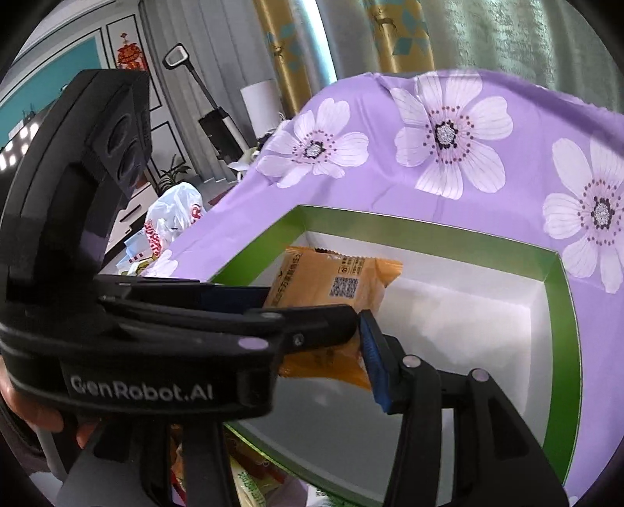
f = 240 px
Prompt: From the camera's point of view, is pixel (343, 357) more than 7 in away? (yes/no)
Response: No.

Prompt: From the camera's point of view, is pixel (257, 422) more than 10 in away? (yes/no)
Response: No.

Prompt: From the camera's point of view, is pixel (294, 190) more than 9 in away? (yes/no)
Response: Yes.

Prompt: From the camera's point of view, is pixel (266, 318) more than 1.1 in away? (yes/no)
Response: Yes.

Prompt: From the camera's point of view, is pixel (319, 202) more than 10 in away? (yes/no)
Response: Yes.

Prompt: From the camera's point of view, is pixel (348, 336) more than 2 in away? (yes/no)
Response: Yes.

